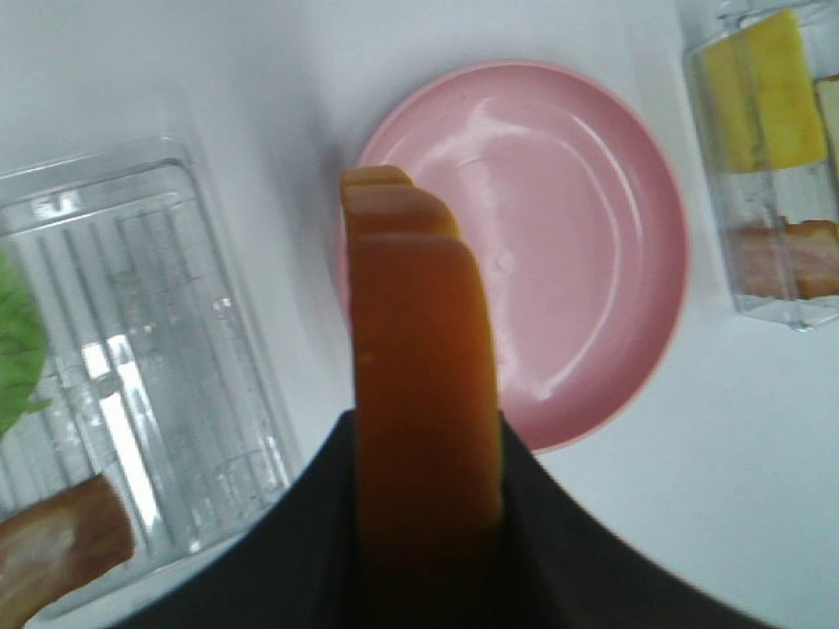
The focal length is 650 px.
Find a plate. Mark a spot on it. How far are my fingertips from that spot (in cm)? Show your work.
Where the fingertips would meet: at (416, 455), depth ≈ 12.1 cm
Plate: at (552, 176), depth ≈ 37.7 cm
Ahead = object depth - fingertip depth = 37.7 - 12.1 = 25.6 cm
Right of the fingertips ≈ 7.9 cm
Down from the fingertips ≈ -9.5 cm
Total distance = sqrt(ahead^2 + right^2 + down^2) = sqrt(25.6^2 + 7.9^2 + (-9.5)^2) = 28.4 cm
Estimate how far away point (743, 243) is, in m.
0.41
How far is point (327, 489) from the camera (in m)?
0.09
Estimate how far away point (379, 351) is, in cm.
8.0
